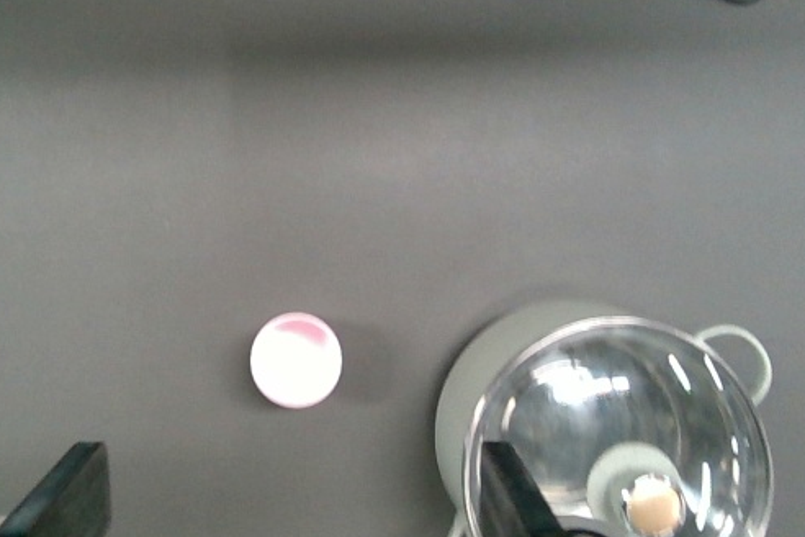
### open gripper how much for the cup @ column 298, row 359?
about 84 mm

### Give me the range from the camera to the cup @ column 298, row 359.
about 560 mm

